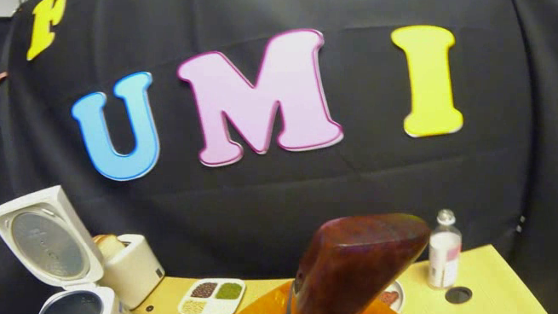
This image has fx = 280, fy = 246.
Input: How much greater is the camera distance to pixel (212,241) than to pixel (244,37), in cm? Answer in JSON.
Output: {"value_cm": 13.4}
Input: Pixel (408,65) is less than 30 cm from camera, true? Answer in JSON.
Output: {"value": false}
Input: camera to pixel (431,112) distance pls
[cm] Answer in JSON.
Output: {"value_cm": 57.1}
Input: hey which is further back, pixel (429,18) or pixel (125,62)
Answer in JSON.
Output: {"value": "pixel (125,62)"}
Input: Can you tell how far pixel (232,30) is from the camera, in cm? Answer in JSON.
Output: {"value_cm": 59.0}
